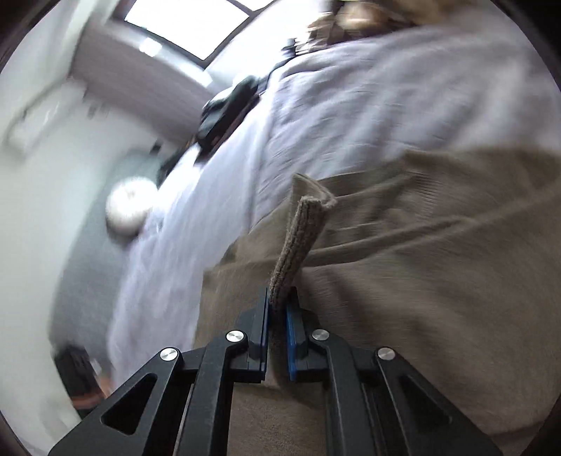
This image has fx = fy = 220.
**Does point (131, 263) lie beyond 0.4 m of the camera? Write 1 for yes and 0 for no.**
1

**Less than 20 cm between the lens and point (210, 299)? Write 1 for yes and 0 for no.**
0

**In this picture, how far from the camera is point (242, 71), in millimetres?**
approximately 1330 mm

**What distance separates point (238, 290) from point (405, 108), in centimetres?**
approximately 27 cm

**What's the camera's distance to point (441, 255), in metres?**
approximately 0.11 m

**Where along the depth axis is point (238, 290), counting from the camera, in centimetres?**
approximately 23 cm

